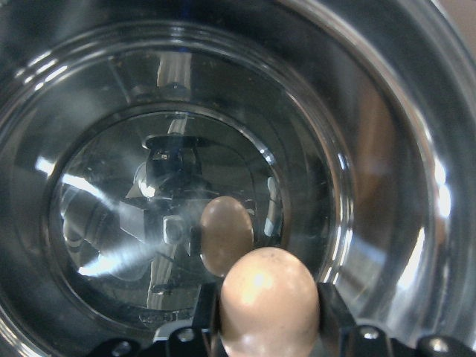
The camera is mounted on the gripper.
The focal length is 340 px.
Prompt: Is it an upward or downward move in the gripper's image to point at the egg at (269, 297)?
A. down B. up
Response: B

